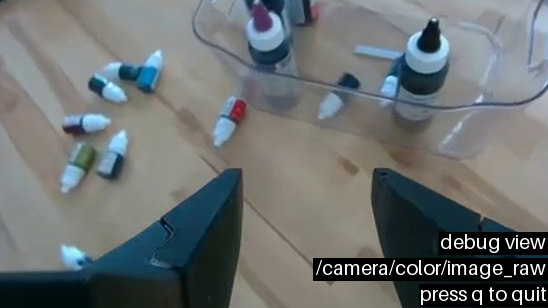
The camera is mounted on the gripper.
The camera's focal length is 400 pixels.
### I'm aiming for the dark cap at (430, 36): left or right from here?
right

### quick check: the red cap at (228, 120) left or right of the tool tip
left

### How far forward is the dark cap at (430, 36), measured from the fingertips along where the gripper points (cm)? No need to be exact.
17

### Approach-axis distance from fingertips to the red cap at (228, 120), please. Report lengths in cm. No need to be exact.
25

